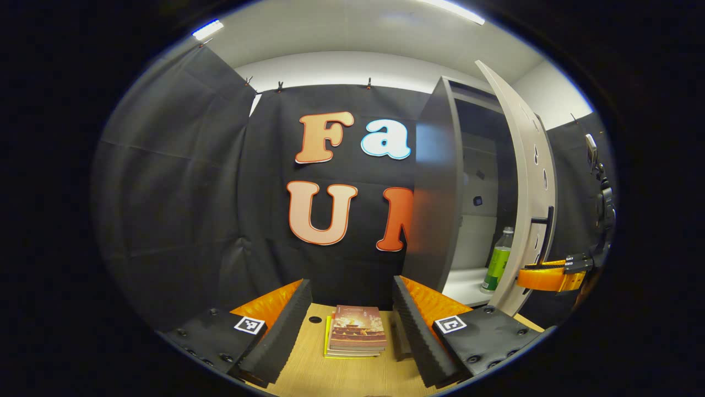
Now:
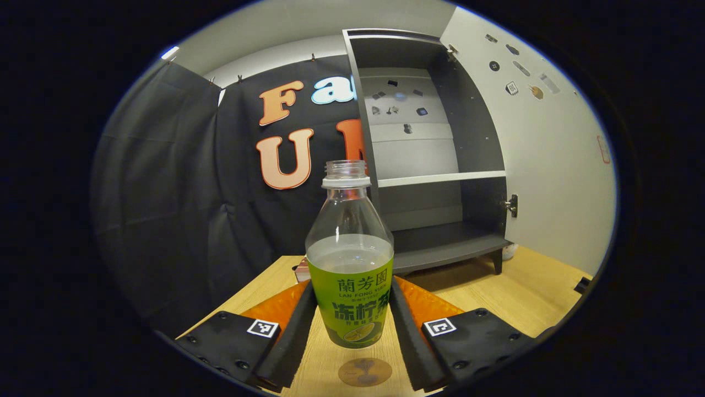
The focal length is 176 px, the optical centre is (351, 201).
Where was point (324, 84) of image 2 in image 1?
[378, 127]
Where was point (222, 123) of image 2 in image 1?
[250, 141]
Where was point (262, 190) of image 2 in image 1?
[286, 235]
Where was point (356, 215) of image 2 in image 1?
moved
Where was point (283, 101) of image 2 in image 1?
[327, 137]
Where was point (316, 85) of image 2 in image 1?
[369, 125]
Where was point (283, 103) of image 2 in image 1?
[327, 140]
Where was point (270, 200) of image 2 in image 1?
[293, 247]
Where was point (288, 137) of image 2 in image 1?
[327, 189]
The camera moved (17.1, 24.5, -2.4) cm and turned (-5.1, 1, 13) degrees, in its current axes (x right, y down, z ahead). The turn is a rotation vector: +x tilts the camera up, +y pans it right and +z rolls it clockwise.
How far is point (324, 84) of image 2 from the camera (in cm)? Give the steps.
In image 1: (378, 127)
Lens distortion: too large to triangulate
Depth by eye ≈ 76.7 cm
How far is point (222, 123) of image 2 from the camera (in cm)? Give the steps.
In image 1: (250, 141)
Lens distortion: too large to triangulate
Depth by eye ≈ 75.0 cm
